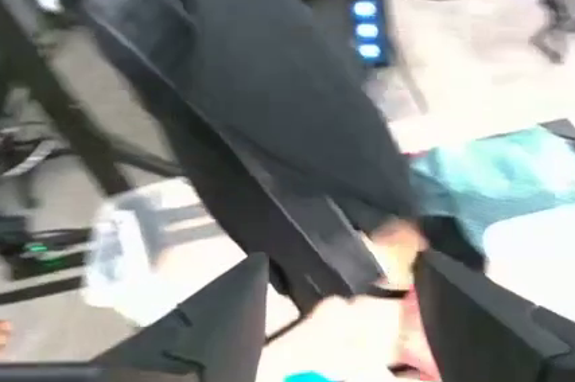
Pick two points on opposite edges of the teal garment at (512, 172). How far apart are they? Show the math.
Physical span ≈ 23.8 cm
Edges: (427, 214), (568, 145)
Span in the image = √((568 - 427)² + (214 - 145)²) = 157 px
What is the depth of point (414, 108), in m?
2.091
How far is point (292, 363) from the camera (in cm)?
57.2
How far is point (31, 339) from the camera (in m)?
1.650
